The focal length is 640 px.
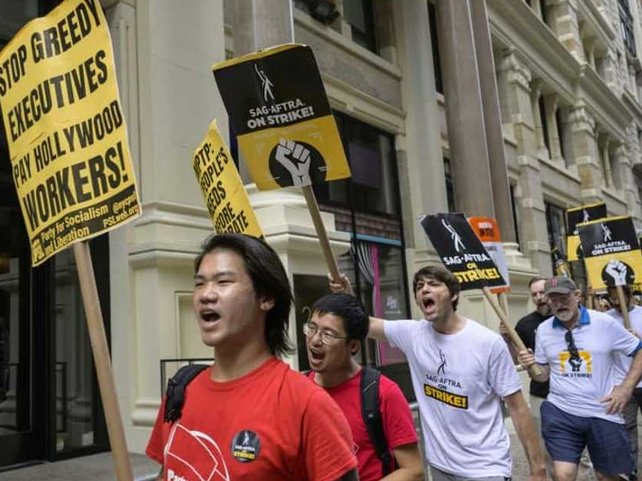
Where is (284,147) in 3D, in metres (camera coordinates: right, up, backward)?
(-0.22, 0.57, -3.90)

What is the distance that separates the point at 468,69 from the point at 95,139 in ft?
39.5

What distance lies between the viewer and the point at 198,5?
8403 millimetres

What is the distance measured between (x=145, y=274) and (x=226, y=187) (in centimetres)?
349

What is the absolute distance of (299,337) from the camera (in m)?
8.80

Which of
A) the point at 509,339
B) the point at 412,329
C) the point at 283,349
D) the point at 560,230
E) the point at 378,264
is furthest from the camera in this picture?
the point at 560,230

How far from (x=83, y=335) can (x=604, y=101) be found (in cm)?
2530

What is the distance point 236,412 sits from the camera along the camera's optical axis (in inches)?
68.1

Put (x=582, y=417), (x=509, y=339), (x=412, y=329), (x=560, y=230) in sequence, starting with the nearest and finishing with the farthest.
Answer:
1. (x=412, y=329)
2. (x=582, y=417)
3. (x=509, y=339)
4. (x=560, y=230)

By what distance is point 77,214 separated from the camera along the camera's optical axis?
228 cm

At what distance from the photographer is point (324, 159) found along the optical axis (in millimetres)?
3870

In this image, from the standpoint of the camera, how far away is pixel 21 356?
6.73 meters

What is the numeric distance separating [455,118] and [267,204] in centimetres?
664

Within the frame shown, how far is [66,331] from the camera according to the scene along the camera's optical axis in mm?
7112

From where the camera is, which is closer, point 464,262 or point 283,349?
point 283,349

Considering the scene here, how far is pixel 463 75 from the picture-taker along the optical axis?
13259mm

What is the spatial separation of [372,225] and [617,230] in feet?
14.2

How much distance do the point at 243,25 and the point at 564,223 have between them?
1665 centimetres

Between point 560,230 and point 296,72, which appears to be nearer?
point 296,72

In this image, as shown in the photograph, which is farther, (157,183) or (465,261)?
(157,183)

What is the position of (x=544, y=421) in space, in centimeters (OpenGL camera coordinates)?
(189, -154, -552)

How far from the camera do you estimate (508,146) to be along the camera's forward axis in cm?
1828

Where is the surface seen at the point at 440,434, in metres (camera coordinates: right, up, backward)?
(0.74, -1.21, -4.01)
